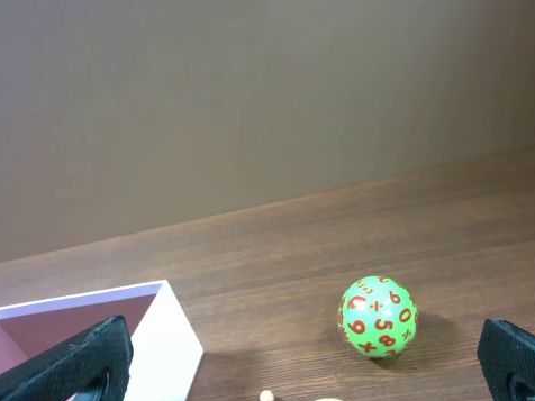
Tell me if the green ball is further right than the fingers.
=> Yes.
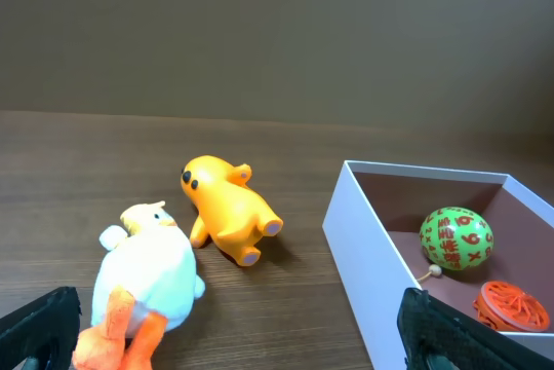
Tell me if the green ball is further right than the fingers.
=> Yes.
